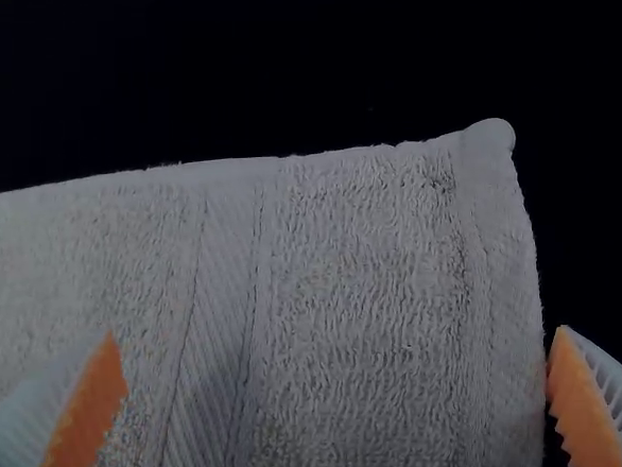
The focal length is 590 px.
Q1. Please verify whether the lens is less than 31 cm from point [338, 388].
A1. Yes

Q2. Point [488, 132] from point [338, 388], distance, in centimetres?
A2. 7.0 cm

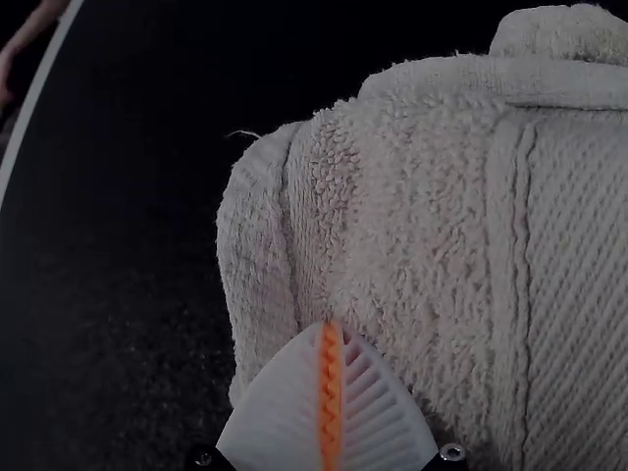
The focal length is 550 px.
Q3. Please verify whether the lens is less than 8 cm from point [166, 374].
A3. No

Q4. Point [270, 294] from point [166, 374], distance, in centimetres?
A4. 7.0 cm

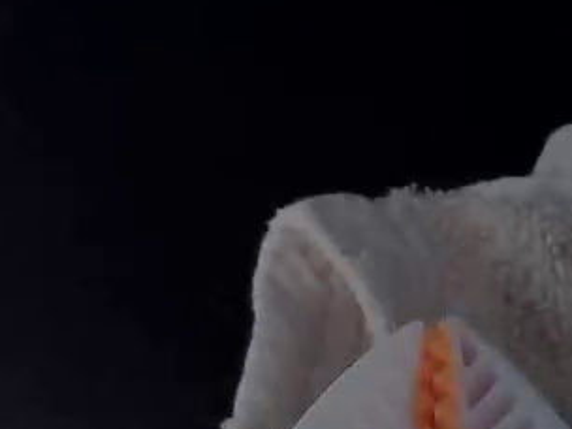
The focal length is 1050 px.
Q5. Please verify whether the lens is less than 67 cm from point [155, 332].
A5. Yes

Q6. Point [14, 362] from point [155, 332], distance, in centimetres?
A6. 9.4 cm

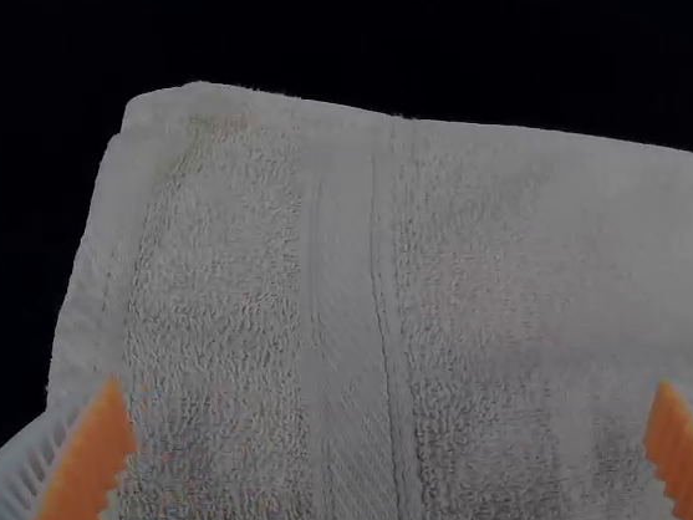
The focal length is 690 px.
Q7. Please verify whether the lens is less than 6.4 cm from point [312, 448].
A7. No

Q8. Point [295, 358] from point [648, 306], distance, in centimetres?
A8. 10.8 cm

